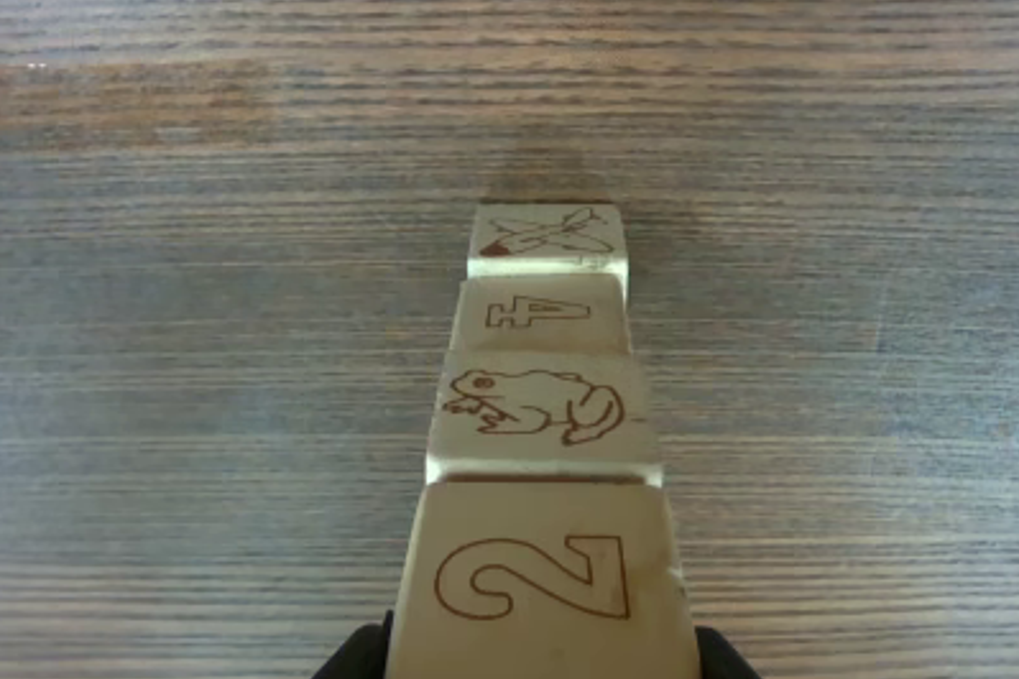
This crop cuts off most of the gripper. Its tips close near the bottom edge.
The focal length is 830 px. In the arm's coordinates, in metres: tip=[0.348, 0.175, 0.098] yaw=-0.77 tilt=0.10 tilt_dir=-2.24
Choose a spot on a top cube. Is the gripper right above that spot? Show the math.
Top cube: at (545, 238)
Where the gripper would land: (539, 666)
Gap right in the picture: about 0.001 m
Gap up in the picture: about 0.018 m
Picture right, in the arm's axes = (cos(yaw), sin(yaw)) = (cos(-0.77), sin(-0.77)) = (0.718, -0.696)
Picture up, in the arm's axes = (-sin(yaw), cos(yaw)) = (0.696, 0.718)
Move = gap right * picture right + gap up * picture up = 0.001 * (0.718, -0.696) + 0.018 * (0.696, 0.718) = (0.013, 0.012) m
Target = tip + move = (0.348, 0.175) + (0.013, 0.012) = (0.361, 0.187) m
Length of the move = sqrt(0.013^2 + 0.012^2) = 0.018 m
Lined up (within 0.02 m)? 0.018 < 0.02, so yes
